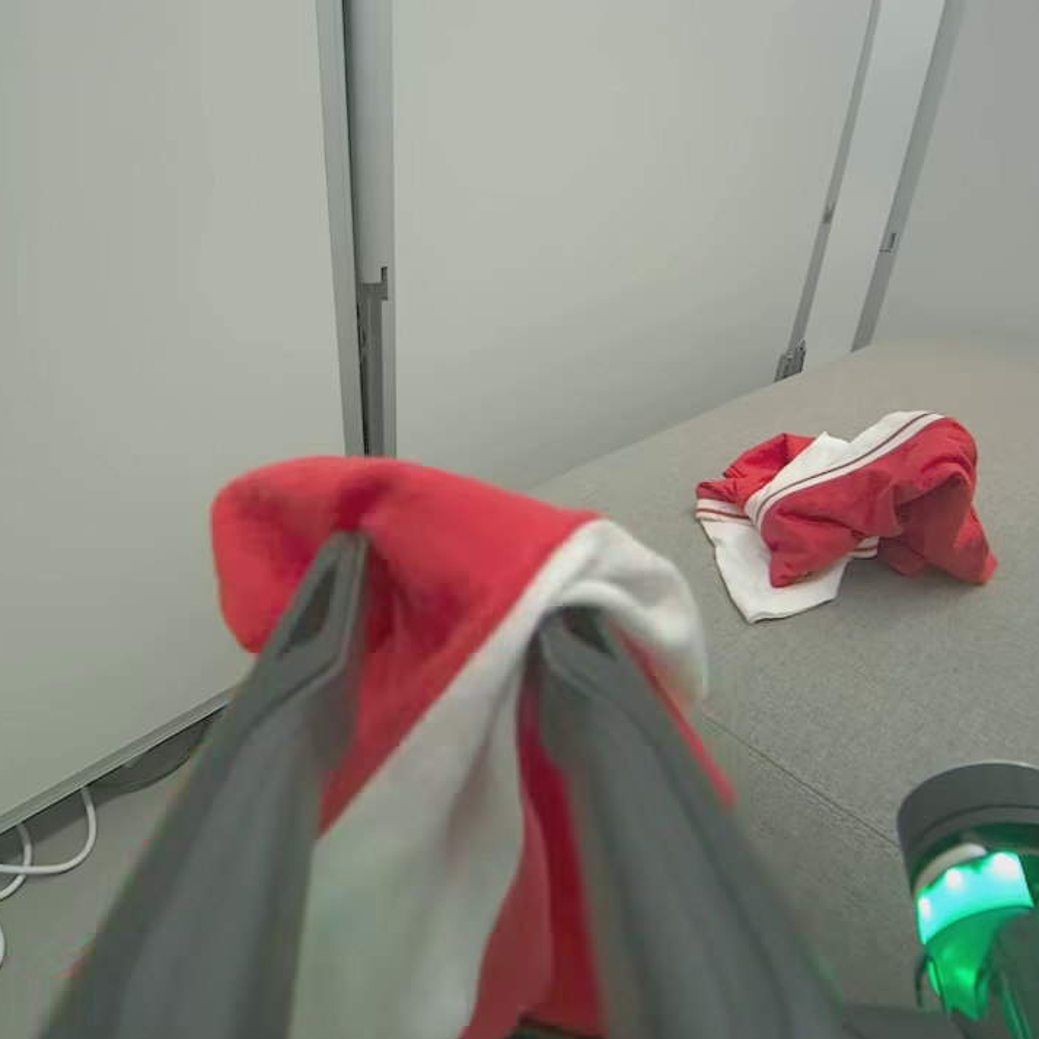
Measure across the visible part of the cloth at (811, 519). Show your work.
Actual size: about 16.9 cm
Endpoints: (709, 537), (973, 491)
Size in the image = sqrt((973 - 709)^2 + (537 - 491)^2) = 268 px
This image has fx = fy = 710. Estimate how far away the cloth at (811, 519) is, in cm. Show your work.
Depth = focal length * actual size / size in the image = 710 * 16.9 / 268 = 44.8 cm
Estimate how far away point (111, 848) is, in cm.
70.3
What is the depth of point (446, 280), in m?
0.787
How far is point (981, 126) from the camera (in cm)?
112.3
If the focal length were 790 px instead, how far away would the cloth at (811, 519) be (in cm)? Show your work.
Depth = focal length * actual size / size in the image = 790 * 16.9 / 268 = 49.8 cm
